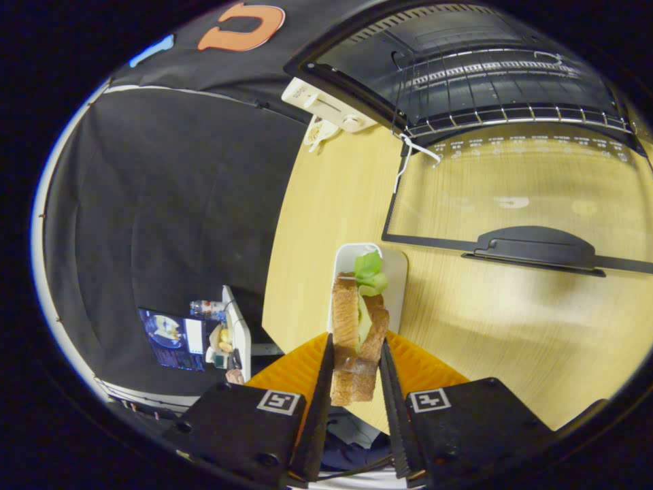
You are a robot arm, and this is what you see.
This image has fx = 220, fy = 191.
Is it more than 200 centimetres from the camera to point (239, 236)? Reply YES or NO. NO
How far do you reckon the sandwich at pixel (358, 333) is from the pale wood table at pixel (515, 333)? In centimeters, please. 13.2
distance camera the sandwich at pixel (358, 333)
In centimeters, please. 11.8
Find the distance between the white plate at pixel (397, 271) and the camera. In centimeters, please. 20.1
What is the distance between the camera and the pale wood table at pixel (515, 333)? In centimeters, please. 11.5
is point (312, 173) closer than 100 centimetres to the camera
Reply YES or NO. YES
